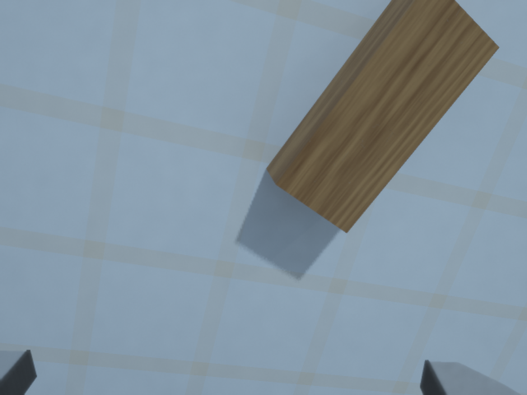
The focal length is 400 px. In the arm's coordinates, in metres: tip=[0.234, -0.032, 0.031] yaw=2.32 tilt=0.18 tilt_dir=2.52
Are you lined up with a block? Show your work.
Block: at (380, 107)
Spot straight below the gripper: (213, 224)
Gap right in the picture ≈ 0.060 m
Gap up in the picture ≈ 0.052 m
Picture right, in the arm's axes = (cos(yaw), sin(yaw)) = (cos(2.32), sin(2.32)) = (-0.681, 0.732)
Picture up, in the arm's axes = (-sin(yaw), cos(yaw)) = (-0.732, -0.681)
Move = gap right × picture right + gap up × picture up = 0.060 × (-0.681, 0.732) + 0.052 × (-0.732, -0.681) = (-0.079, 0.009) m
Goal = tip + move = (0.234, -0.032) + (-0.079, 0.009) = (0.155, -0.023) m
Length of the move = √((-0.079)² + 0.009²) = 0.080 m
Lined up (within 0.02 m)? 0.080 ≥ 0.02, so no
